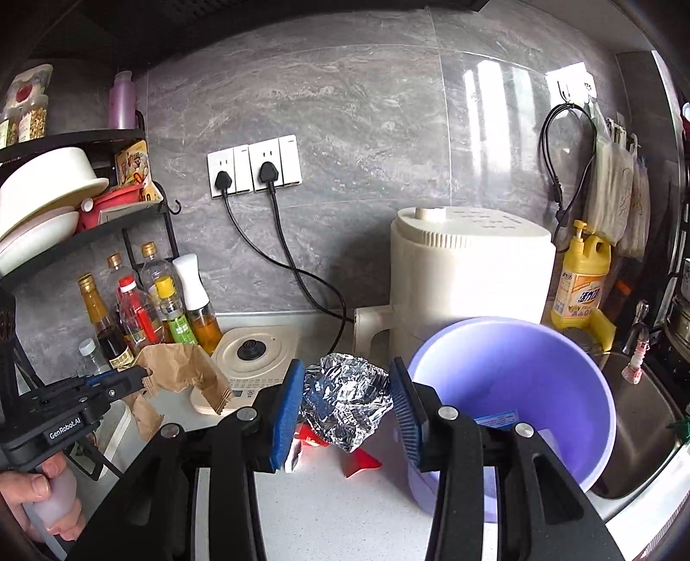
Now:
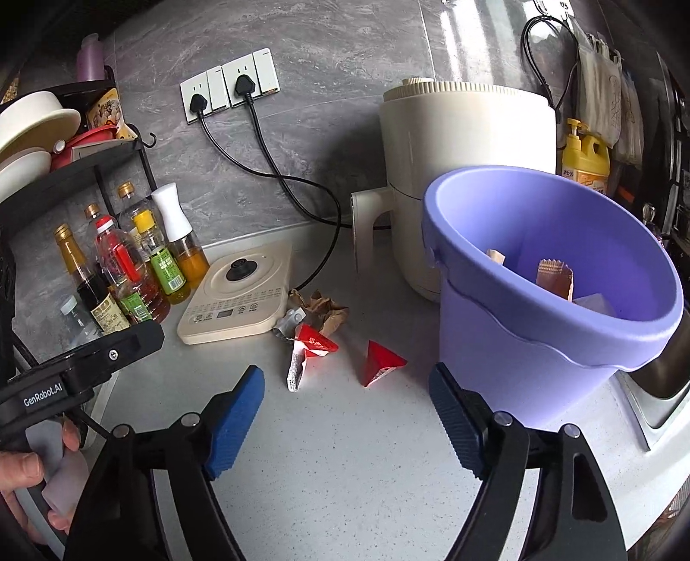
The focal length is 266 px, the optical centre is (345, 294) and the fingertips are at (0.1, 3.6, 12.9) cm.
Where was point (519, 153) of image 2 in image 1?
[510, 298]
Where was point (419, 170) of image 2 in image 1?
[417, 311]
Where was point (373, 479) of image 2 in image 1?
[343, 546]
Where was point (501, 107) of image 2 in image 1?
[501, 259]
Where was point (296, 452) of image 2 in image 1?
[287, 519]
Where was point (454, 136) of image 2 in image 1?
[452, 289]
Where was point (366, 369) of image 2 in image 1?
[349, 465]
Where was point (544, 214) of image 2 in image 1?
[518, 363]
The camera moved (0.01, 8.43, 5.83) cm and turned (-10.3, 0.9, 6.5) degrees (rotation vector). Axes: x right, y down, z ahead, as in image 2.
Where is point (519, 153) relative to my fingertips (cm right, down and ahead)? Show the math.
Same point in image 1: (510, 298)
Lens distortion: too large to triangulate
Depth ≈ 20.2 cm
Right of the camera ≈ 17.9 cm
Down from the camera ≈ -14.6 cm
Offset = (right, down, depth) - fingertips = (17.9, -14.6, 20.2) - (0.1, 3.6, 12.9) = (17.8, -18.2, 7.3) cm
Would closing now pinch that exact spot? no
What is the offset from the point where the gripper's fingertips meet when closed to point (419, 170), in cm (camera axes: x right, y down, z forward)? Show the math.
Same point in image 1: (417, 311)
Lens distortion: too large to triangulate
Depth ≈ 25.0 cm
Right of the camera ≈ 7.8 cm
Down from the camera ≈ -13.0 cm
Offset = (right, down, depth) - fingertips = (7.8, -13.0, 25.0) - (0.1, 3.6, 12.9) = (7.7, -16.6, 12.1) cm
Would closing now pinch that exact spot? no
